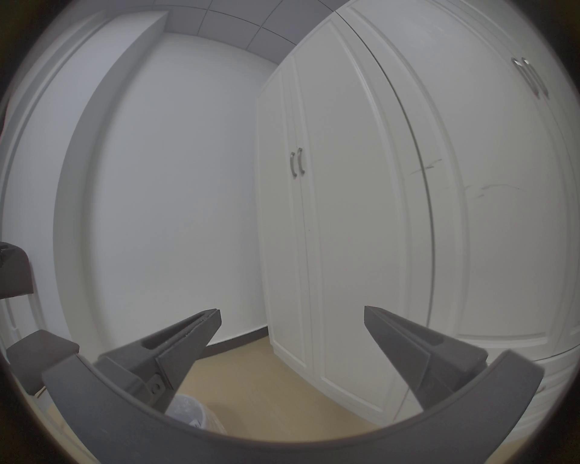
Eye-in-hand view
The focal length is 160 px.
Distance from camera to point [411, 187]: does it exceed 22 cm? yes
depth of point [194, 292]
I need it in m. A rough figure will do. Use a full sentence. From the viewpoint of this photo, point [194, 292] is 0.82 m away.
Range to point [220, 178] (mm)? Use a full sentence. Point [220, 178] sits 964 mm from the camera.
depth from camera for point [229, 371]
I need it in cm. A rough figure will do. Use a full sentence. The z-distance from the camera to point [229, 371] is 69 cm.
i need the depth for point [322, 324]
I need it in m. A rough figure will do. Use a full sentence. From the viewpoint of this photo, point [322, 324] is 0.52 m away.
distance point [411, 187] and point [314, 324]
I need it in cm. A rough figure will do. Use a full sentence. The distance separating point [411, 187] and point [314, 324] is roughly 56 cm.
